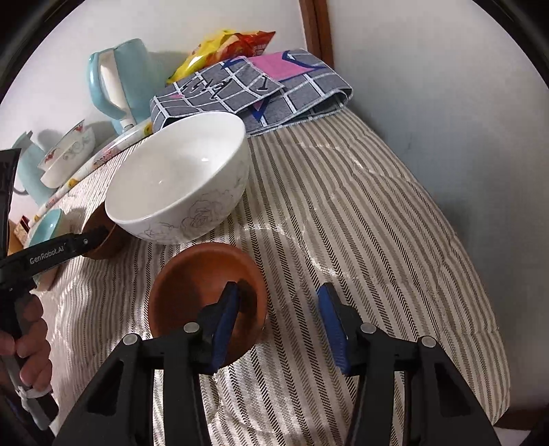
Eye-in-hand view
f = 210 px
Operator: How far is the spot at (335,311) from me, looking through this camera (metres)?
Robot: Somewhere near 0.089 m.
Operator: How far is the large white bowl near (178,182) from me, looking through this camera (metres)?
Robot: Somewhere near 0.170 m.
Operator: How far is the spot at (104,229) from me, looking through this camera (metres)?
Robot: Somewhere near 0.166 m.
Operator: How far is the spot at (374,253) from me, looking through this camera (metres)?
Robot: Somewhere near 0.132 m.
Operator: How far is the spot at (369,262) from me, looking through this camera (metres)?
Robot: Somewhere near 0.130 m.
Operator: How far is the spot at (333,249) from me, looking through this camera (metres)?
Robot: Somewhere near 0.139 m.
